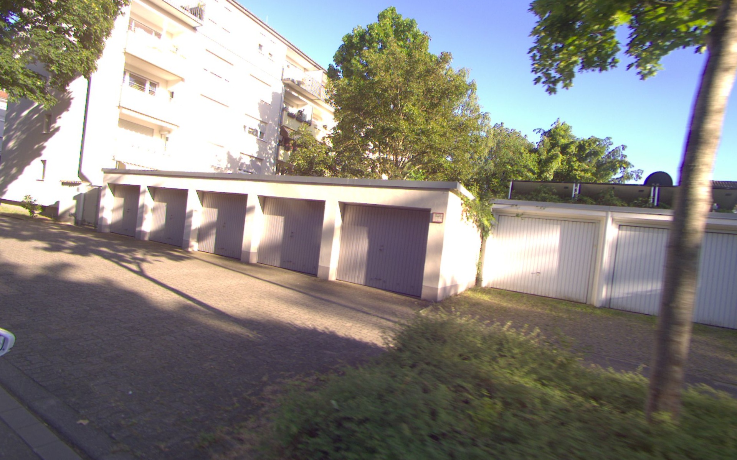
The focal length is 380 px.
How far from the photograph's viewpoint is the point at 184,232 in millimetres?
12441

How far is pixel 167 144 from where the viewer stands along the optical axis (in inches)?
943

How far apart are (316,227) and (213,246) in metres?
4.17

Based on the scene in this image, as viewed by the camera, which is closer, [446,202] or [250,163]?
[446,202]

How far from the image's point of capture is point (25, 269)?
7.03 m

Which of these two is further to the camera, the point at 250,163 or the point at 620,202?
the point at 250,163

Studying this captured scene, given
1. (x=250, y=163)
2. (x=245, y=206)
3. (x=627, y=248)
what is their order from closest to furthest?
(x=627, y=248) → (x=245, y=206) → (x=250, y=163)

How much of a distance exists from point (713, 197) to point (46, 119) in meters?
30.7

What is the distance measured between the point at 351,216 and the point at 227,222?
4619 mm

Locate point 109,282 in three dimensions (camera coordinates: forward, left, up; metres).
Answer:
(6.70, 4.61, -0.72)

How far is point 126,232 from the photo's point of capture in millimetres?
14784

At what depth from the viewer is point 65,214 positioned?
1843 cm

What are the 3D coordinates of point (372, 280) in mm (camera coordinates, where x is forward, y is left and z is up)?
(9121, -69, -926)

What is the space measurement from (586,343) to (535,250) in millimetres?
4823

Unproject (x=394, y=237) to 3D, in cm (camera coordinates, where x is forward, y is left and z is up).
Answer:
(889, -57, 6)

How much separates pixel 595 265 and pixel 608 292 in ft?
2.41

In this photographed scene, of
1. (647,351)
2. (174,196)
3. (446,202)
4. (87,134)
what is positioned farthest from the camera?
(87,134)

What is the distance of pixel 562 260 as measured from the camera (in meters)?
10.3

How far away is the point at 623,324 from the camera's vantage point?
7988 mm

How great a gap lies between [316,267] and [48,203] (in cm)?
2138

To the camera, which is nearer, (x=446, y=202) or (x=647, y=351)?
(x=647, y=351)

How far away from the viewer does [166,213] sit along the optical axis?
13500 mm

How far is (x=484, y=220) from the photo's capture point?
9.72 m
